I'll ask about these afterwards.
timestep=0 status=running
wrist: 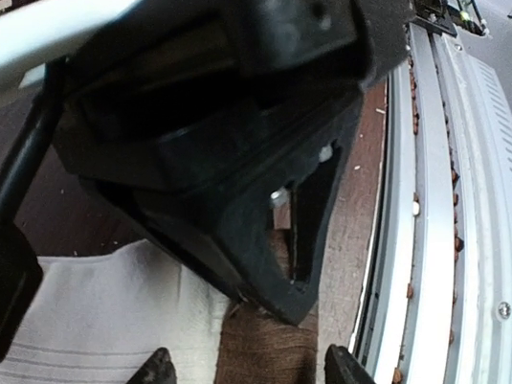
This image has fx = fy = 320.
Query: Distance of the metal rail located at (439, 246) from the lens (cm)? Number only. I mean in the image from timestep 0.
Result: 15.7
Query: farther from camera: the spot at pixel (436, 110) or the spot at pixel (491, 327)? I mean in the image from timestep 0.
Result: spot at pixel (436, 110)
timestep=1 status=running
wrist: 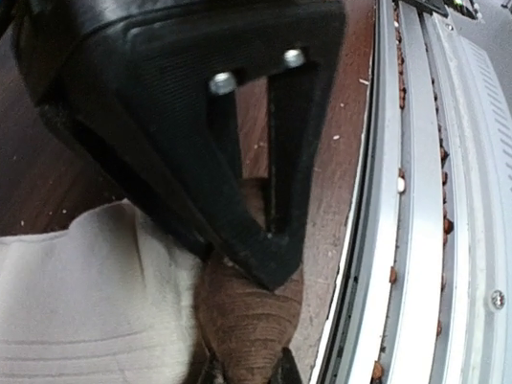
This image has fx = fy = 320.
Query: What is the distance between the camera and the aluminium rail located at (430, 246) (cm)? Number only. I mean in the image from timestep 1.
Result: 13.9
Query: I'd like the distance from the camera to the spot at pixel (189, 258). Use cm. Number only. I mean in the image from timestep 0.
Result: 9.7
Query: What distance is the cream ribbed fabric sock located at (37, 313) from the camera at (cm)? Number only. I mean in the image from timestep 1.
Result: 9.2
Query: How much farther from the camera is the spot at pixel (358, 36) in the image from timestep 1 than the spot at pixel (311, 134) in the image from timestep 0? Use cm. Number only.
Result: 15.5
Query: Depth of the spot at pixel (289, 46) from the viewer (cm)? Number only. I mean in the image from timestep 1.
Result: 6.2
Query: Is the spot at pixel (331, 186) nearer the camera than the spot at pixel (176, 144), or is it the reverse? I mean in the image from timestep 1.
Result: spot at pixel (176, 144)
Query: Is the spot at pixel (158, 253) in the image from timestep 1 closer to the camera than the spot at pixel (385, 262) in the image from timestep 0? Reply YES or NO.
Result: YES
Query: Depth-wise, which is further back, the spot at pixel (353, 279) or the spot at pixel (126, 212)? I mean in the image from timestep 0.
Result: spot at pixel (353, 279)
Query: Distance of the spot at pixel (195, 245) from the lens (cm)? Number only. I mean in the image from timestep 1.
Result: 10.3
